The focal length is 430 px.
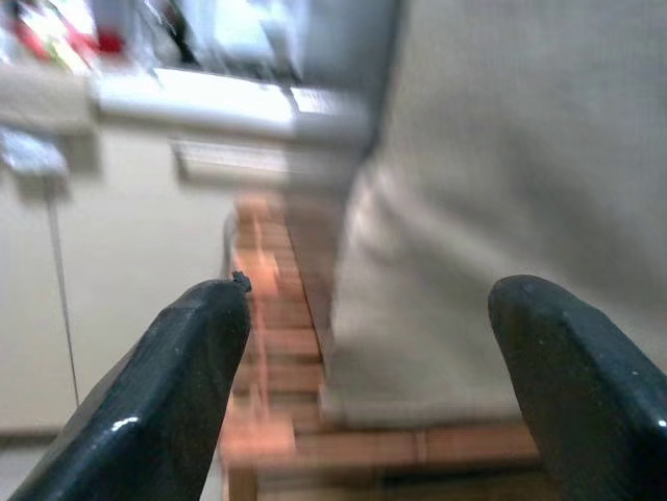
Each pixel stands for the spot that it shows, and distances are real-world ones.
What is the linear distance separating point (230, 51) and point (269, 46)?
0.080m

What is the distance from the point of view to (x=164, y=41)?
0.936 meters

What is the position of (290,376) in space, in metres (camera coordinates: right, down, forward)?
(-0.038, 0.102, 0.345)

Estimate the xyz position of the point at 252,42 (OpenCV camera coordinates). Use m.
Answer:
(-0.169, -0.416, 0.848)

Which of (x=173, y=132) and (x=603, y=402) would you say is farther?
(x=173, y=132)

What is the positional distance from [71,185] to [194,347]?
2.357 feet

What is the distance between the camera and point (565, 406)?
73 millimetres

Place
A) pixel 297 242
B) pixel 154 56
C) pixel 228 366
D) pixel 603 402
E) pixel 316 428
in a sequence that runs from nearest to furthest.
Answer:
pixel 603 402 < pixel 228 366 < pixel 316 428 < pixel 297 242 < pixel 154 56

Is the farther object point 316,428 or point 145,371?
point 316,428

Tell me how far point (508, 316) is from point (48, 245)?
0.797m

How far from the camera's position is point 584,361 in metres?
0.066

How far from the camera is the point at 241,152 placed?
67.4cm

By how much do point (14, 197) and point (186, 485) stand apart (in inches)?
30.19

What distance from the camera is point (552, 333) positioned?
75 mm

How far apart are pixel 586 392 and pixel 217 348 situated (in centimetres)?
6.3

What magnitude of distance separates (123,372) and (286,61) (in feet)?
2.974

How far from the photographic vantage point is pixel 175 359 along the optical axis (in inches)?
2.58

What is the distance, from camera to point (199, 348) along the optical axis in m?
0.072

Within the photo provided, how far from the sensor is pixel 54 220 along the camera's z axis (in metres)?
0.682

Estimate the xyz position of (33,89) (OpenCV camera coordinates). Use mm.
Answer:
(-412, -218, 574)

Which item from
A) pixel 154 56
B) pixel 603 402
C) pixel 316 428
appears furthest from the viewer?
pixel 154 56

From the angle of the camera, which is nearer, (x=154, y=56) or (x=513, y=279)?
(x=513, y=279)

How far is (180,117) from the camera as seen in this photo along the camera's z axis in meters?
0.638
